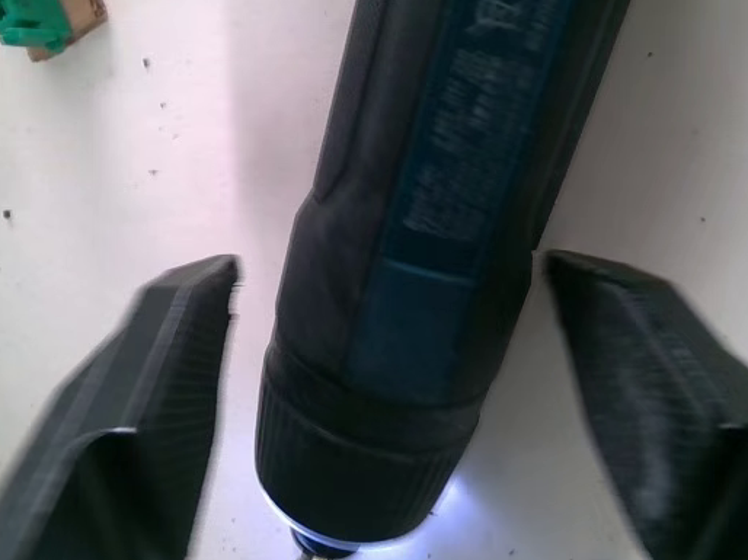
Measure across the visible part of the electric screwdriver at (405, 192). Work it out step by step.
True span ≈ 3.4 cm
Edge pixels: (319, 162), (537, 239)
Apparent span = √((537 − 319)² + (239 − 162)²) = 231 px
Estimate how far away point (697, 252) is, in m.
0.084
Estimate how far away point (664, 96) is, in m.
0.082
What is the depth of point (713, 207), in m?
0.083
